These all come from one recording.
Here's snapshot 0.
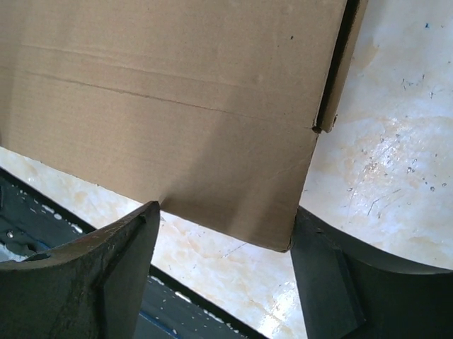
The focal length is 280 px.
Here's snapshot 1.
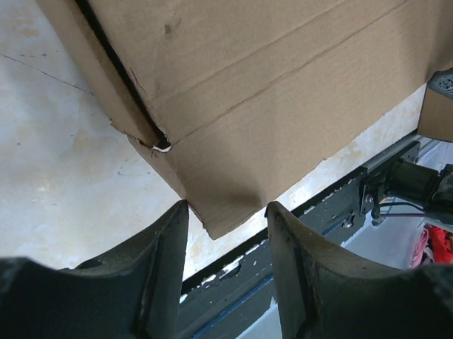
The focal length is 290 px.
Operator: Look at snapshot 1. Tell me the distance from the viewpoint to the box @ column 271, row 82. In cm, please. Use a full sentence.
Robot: The box @ column 271, row 82 is at a depth of 13.6 centimeters.
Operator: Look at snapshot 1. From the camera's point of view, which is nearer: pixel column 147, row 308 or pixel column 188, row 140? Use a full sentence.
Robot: Between pixel column 147, row 308 and pixel column 188, row 140, the one that comes first in depth is pixel column 147, row 308.
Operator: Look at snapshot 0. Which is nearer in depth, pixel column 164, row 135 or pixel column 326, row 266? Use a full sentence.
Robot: From the camera's viewpoint, the closer of pixel column 164, row 135 and pixel column 326, row 266 is pixel column 326, row 266.
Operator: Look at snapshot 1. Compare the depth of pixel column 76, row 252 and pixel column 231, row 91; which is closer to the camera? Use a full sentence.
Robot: In the depth comparison of pixel column 76, row 252 and pixel column 231, row 91, the closer one is pixel column 231, row 91.
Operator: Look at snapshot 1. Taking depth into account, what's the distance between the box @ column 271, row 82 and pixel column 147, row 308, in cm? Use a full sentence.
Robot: distance from the box @ column 271, row 82 to pixel column 147, row 308 is roughly 10.7 centimeters
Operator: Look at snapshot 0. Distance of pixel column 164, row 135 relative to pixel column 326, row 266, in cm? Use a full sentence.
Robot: distance from pixel column 326, row 266 to pixel column 164, row 135 is roughly 9.8 centimeters
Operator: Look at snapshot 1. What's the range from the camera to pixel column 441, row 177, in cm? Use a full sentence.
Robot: Looking through the camera, pixel column 441, row 177 is about 42.6 centimeters away.
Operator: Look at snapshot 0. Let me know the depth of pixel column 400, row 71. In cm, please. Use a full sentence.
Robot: The distance from the camera to pixel column 400, row 71 is 18.3 centimeters.
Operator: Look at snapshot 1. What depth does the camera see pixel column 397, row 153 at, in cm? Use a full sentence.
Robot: Relative to the camera, pixel column 397, row 153 sits at a depth of 48.5 centimeters.
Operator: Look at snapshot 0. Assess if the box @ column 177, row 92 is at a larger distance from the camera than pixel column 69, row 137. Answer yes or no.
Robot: No.
